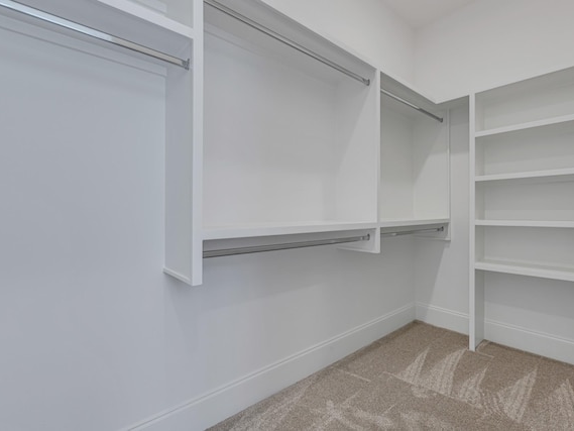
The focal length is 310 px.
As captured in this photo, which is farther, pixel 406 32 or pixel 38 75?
pixel 406 32

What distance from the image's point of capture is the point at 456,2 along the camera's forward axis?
2567mm

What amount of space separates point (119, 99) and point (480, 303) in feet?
9.19

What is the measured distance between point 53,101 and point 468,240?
9.50ft

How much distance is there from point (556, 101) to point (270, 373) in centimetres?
266

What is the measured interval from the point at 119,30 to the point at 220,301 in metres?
1.22

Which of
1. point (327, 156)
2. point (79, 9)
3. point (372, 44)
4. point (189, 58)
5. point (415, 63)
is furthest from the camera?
point (415, 63)

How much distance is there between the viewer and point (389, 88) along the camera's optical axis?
2173 mm

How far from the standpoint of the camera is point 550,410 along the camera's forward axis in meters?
1.63

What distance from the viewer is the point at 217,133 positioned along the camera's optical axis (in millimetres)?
1590

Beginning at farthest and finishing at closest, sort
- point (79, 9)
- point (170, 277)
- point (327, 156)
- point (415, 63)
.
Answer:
point (415, 63) → point (327, 156) → point (170, 277) → point (79, 9)

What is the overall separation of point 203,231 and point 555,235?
2470mm

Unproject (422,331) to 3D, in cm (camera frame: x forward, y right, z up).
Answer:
(272, 120, -103)

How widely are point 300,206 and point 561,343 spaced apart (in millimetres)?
2149

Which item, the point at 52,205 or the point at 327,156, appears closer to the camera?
the point at 52,205

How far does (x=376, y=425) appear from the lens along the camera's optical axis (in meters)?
1.54

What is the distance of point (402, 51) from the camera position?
2.84 m

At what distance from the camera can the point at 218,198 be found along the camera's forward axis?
1.59 metres

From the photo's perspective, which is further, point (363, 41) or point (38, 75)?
point (363, 41)

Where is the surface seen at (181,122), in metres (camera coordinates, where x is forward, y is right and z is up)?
(1.26, -0.42, 0.37)

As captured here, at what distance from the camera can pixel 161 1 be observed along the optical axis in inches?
53.3

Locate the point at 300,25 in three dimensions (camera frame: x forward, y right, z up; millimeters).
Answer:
(1472, 63, 899)

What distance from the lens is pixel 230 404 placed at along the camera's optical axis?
164cm
